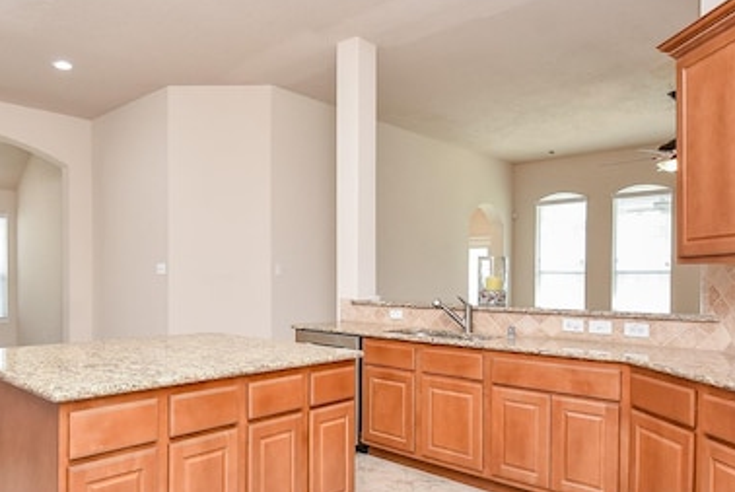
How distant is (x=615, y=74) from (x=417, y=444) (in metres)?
4.24

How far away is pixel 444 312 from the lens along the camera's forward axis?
4069 mm

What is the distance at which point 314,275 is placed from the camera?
6016mm

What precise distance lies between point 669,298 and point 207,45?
7.32 metres

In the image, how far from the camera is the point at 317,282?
606cm

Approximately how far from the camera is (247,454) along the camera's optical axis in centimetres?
224

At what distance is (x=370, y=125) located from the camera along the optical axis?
4.73 metres

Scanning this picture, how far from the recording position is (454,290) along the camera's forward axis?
8751 millimetres

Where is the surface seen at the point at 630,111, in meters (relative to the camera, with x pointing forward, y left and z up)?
(7.38, -2.95, 1.52)

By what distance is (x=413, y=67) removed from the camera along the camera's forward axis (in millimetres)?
5460

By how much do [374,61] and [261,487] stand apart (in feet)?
11.8

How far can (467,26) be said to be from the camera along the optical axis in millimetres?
4642

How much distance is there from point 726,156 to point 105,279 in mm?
5730

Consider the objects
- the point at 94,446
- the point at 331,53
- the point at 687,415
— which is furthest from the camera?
the point at 331,53

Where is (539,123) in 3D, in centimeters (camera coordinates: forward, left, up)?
(776, -206, 149)

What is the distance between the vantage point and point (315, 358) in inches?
101

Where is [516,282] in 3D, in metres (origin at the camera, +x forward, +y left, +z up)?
(10.19, -2.40, -0.65)

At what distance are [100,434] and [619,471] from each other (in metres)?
2.39

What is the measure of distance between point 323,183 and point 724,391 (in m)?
4.40

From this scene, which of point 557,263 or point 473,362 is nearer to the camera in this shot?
point 473,362

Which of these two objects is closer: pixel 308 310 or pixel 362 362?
pixel 362 362

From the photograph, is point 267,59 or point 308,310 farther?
point 308,310

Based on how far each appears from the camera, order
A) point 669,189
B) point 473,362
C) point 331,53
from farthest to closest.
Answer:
1. point 669,189
2. point 331,53
3. point 473,362
